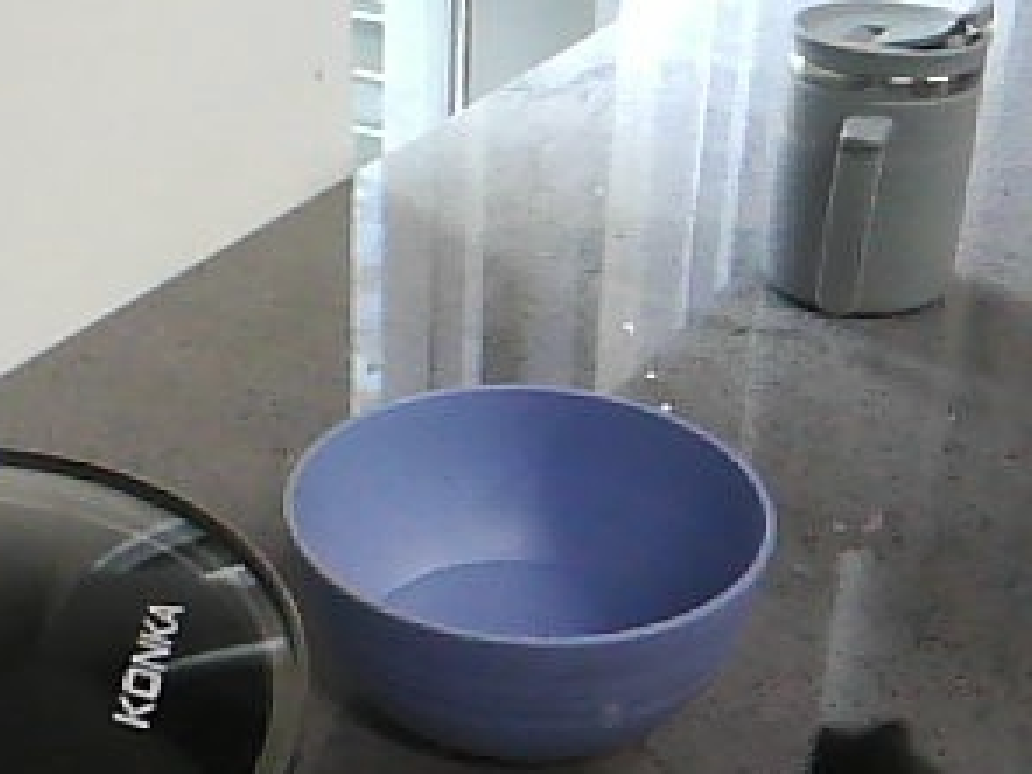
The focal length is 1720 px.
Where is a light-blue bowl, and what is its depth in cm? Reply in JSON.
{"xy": [526, 558], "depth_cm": 59.0}
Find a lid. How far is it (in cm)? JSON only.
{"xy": [92, 674], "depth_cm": 30.3}
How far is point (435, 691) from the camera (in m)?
0.486
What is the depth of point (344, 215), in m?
0.880
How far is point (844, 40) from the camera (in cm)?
75.0
